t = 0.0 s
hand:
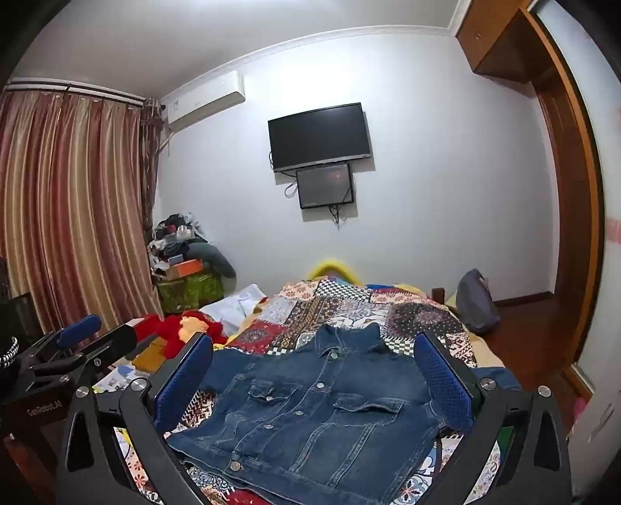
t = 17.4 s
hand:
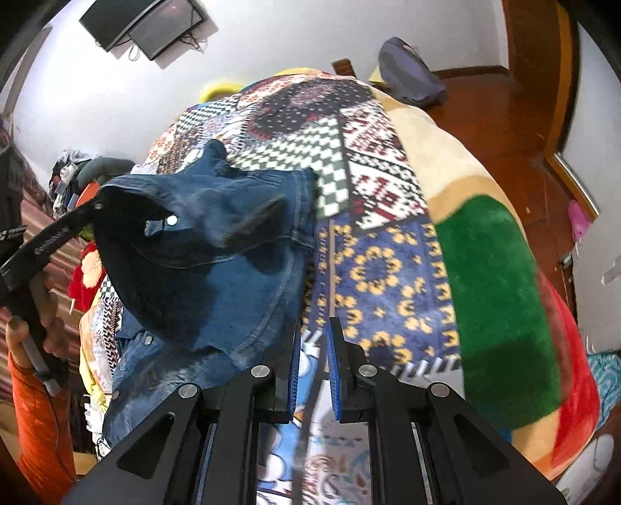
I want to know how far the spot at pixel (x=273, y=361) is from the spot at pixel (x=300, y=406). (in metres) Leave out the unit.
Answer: 0.09
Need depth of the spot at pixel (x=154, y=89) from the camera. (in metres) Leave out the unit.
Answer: 0.95
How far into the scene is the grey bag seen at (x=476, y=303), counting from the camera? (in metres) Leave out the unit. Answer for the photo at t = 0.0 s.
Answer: 1.39
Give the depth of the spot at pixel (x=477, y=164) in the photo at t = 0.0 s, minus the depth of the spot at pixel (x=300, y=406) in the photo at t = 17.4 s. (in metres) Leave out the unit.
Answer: 1.25
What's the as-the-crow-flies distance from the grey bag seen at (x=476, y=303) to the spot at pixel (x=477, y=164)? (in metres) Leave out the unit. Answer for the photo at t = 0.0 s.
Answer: 1.05
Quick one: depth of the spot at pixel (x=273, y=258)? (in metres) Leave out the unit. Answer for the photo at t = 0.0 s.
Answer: 1.96
